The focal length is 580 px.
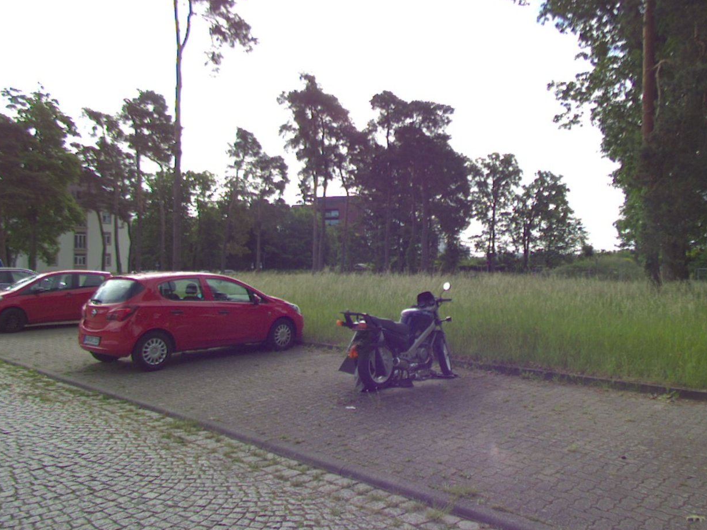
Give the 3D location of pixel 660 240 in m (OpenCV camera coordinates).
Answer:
(11.31, -0.88, 20.80)

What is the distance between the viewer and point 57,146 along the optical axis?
189 feet

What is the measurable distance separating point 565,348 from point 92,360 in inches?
299

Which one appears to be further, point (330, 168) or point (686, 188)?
point (330, 168)

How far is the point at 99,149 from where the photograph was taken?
252 ft

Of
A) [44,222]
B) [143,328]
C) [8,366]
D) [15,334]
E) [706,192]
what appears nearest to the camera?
[143,328]

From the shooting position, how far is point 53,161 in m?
58.6

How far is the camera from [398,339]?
699 centimetres

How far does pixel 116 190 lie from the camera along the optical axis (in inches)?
2973

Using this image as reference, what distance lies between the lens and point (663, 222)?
67.1 feet

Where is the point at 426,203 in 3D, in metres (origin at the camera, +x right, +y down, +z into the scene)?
(7.58, -6.19, 59.47)

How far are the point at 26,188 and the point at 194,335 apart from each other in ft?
150

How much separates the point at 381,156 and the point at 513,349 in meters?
56.4

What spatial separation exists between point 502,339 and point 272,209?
235 feet

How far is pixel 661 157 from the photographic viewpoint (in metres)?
19.3

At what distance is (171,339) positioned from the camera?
29.9 ft

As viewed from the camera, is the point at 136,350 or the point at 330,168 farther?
the point at 330,168

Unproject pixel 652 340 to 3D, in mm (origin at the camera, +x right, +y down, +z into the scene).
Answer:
(4149, 1025, 7847)

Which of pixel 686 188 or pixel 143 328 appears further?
pixel 686 188

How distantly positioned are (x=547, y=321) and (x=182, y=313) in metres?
5.80

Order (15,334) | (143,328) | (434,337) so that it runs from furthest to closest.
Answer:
1. (15,334)
2. (143,328)
3. (434,337)

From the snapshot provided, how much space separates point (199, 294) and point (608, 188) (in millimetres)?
25033

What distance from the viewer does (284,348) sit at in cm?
1078
